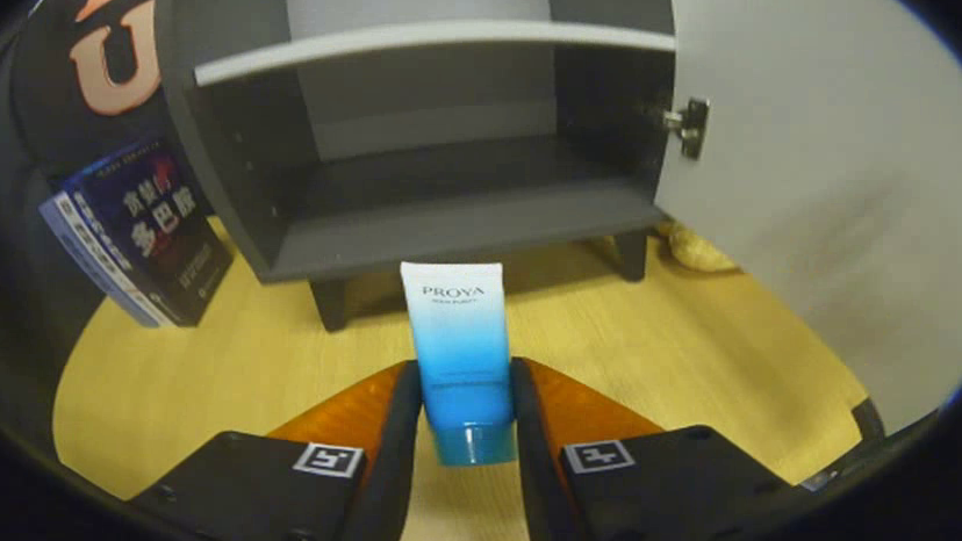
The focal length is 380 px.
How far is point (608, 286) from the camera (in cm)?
50.4
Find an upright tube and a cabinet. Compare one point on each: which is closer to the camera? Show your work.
Upright tube: at (459, 355), depth ≈ 14.2 cm
Cabinet: at (432, 193), depth ≈ 50.0 cm
Comparison: 14.2 < 50.0
Closer: upright tube
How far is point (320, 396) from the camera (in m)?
0.369
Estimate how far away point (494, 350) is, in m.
0.143
